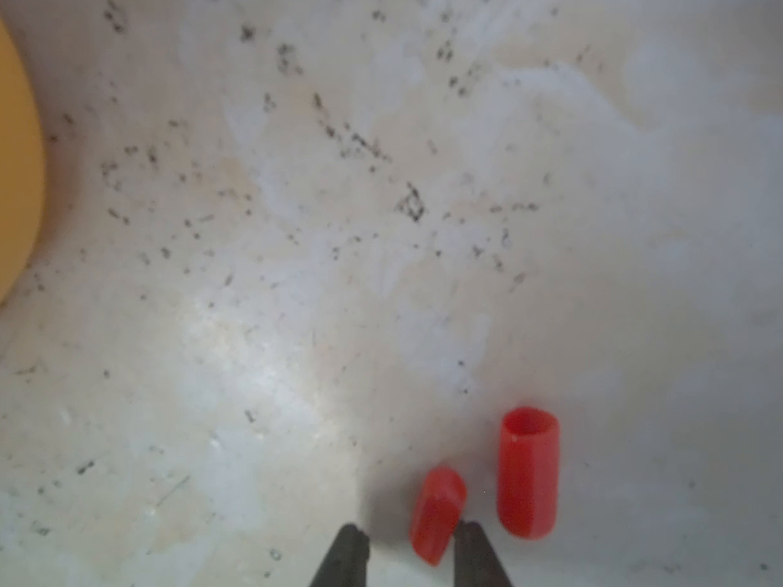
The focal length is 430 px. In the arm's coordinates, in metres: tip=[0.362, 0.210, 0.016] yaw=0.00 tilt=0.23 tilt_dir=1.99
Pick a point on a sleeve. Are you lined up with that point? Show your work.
Sleeve: at (437, 513)
Spot straight below the gripper: (415, 527)
Gap right in the picture ≈ 0.004 m
Gap up in the picture ≈ 0.006 m
Picture right, in the arm's axes = (cos(yaw), sin(yaw)) = (cos(0.00), sin(0.00)) = (1.000, 0.000)
Picture up, in the arm's axes = (-sin(yaw), cos(yaw)) = (0.000, 1.000)
Move = gap right × picture right + gap up × picture up = 0.004 × (1.000, 0.000) + 0.006 × (0.000, 1.000) = (0.004, 0.006) m
Target = tip + move = (0.362, 0.210) + (0.004, 0.006) = (0.366, 0.216) m
Distance to move = √(0.004² + 0.006²) = 0.007 m
Lined up (within 0.02 m)? 0.007 < 0.02, so yes
